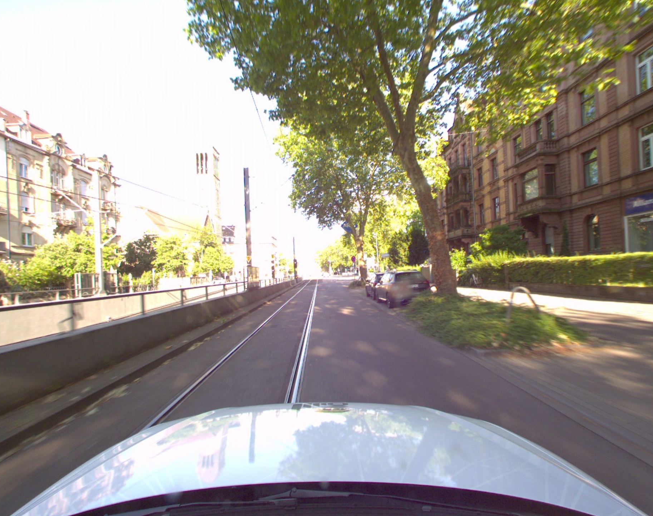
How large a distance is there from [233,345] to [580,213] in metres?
23.3

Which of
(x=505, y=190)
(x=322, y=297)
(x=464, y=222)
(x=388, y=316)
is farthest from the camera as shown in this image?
(x=464, y=222)

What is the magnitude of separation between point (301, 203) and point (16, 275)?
83.7 feet

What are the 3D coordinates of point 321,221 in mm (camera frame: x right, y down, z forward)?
(-635, -3545, 35379)

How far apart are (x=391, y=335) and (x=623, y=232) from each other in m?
18.2

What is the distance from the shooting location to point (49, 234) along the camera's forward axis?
38094 mm

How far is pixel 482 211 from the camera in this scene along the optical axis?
35261mm

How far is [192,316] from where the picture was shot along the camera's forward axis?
9.03 metres

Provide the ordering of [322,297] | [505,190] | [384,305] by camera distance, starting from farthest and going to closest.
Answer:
[505,190]
[322,297]
[384,305]

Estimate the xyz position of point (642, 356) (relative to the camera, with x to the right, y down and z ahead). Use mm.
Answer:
(4638, 1440, 5206)

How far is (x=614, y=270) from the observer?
1224 cm

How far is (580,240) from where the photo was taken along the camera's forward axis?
2194cm

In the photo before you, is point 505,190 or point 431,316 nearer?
point 431,316

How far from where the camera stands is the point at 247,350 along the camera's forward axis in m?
6.69

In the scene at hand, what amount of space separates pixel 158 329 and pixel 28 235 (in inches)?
1599

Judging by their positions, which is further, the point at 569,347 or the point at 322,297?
the point at 322,297

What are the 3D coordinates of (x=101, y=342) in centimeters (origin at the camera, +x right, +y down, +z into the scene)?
(-352, 130, 523)

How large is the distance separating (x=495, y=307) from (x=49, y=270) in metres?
37.4

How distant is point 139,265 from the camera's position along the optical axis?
6810 centimetres

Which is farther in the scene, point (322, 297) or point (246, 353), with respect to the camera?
point (322, 297)

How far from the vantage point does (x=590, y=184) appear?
21.1m

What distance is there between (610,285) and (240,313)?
512 inches

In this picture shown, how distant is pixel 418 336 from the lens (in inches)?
304
